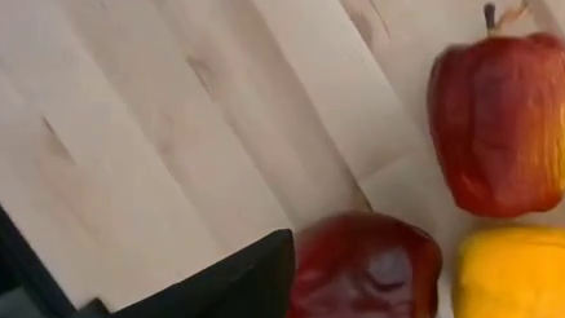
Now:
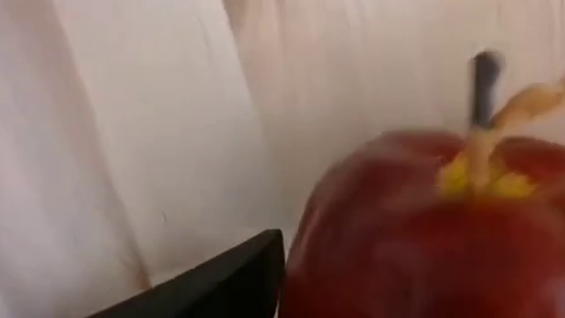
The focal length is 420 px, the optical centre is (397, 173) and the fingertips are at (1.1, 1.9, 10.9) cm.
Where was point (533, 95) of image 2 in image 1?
[510, 12]
